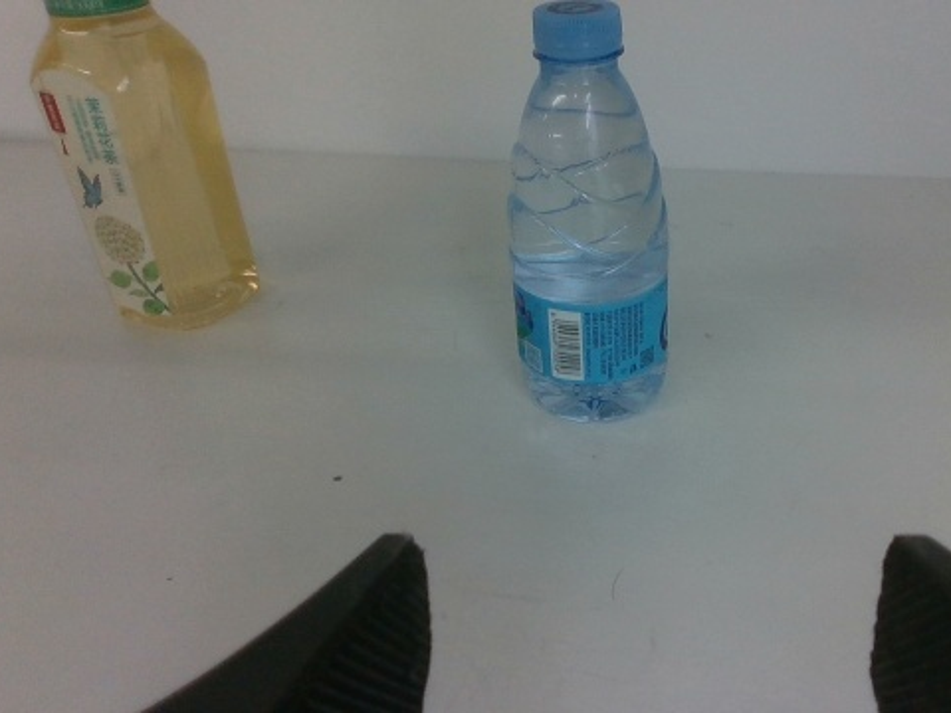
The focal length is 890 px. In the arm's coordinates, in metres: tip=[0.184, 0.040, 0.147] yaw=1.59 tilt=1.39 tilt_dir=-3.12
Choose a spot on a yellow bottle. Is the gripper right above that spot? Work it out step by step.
Yellow bottle: at (145, 179)
Where the gripper would land: below the image
Error right in the image ~ -0.222 m
Error up in the image ~ 0.310 m
Image right, in the arm's axes = (cos(yaw), sin(yaw)) = (cos(1.59), sin(1.59)) = (-0.019, 1.000)
Image up, in the arm's axes = (-sin(yaw), cos(yaw)) = (-1.000, -0.019)
Move = error right * image right + error up * image up = -0.222 * (-0.019, 1.000) + 0.310 * (-1.000, -0.019) = (-0.306, -0.228) m
New position = tip + move = (0.184, 0.040) + (-0.306, -0.228) = (-0.122, -0.188) m
Length of the move = sqrt((-0.306)**2 + (-0.228)**2) = 0.382 m
Lined up (within 0.02 m)? 0.382 >= 0.02, so no
